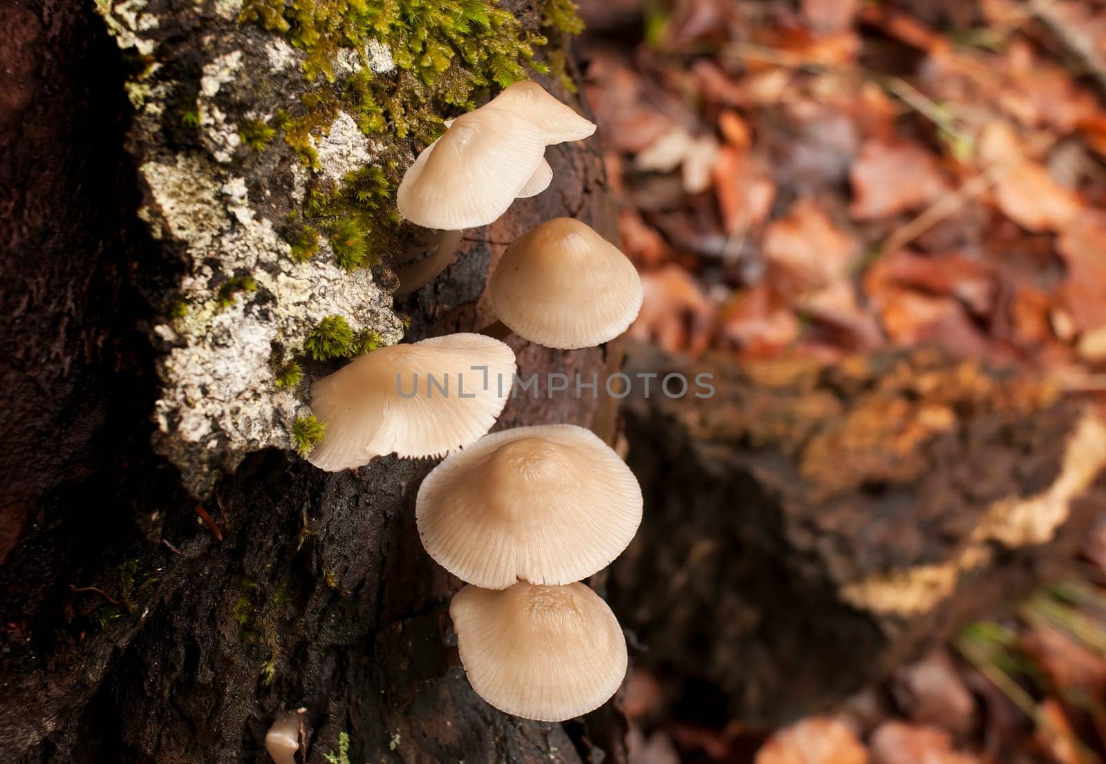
[request] Whats the length of the cluster of mushroom @ (522, 471)
Roughly is fine.
[reply] approximately 4 inches
[request] Work out whether the brown dried leaf @ (894, 179) or the mushroom stem @ (426, 259) is the more distant one.
[reply] the brown dried leaf
